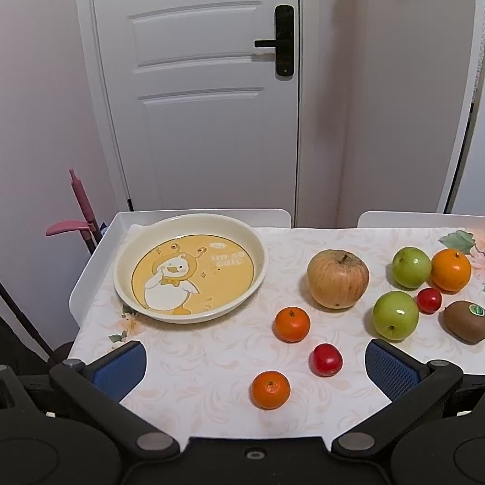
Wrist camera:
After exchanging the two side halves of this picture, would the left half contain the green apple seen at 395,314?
Yes.
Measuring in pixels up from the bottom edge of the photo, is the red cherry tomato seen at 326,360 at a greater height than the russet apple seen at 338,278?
No.
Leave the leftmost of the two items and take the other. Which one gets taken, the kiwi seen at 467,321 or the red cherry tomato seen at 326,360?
The kiwi.
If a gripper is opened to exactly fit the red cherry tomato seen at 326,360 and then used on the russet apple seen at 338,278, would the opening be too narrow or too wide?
Too narrow.
